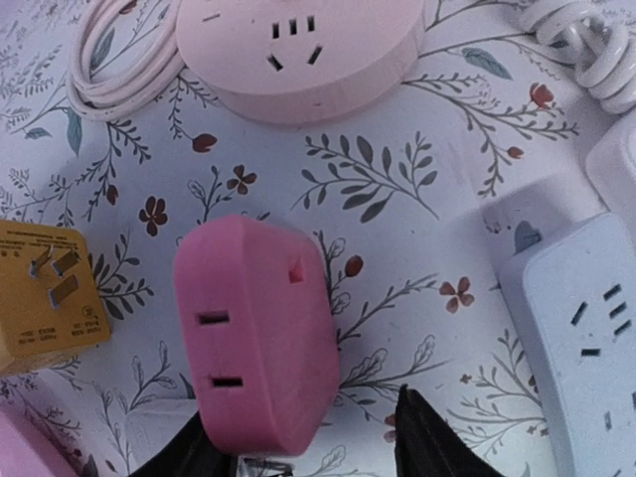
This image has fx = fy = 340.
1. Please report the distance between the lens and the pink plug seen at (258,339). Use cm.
approximately 6.0 cm
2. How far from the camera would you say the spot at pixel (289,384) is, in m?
approximately 0.068 m
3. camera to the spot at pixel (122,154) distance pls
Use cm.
approximately 14.8 cm
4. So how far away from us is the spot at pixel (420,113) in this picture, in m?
approximately 0.119 m
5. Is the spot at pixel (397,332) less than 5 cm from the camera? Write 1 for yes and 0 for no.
0
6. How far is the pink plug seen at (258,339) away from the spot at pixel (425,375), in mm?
approximately 78 mm
